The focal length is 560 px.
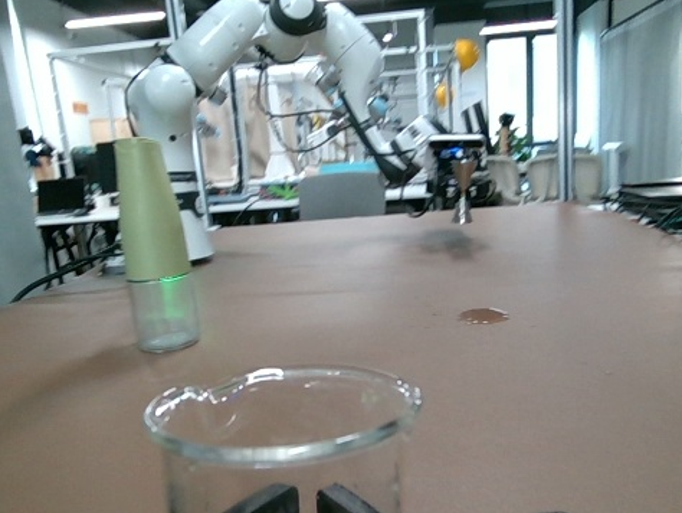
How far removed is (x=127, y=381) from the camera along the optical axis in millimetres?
554

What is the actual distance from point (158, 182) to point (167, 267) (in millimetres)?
92

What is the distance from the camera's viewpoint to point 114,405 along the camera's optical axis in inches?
19.54

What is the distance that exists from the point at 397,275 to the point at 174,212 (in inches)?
16.81

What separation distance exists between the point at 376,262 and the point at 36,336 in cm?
57.3

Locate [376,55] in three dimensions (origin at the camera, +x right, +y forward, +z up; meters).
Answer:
(0.075, 1.195, 0.423)

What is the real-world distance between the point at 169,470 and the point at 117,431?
0.393m

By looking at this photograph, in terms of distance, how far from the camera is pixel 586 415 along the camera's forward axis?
40.8 centimetres

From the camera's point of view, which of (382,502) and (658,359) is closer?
(382,502)

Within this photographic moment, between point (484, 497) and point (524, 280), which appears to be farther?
point (524, 280)

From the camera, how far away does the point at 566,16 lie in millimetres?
1628

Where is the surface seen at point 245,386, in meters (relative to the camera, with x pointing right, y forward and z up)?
(-0.024, 0.141, -0.033)

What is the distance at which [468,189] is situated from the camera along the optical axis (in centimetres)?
104.1

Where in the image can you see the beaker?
[281,463]

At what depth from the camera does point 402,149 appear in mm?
1166

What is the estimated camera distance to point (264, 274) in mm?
1042

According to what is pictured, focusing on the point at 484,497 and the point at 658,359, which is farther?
the point at 658,359

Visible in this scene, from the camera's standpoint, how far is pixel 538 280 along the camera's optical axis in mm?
821
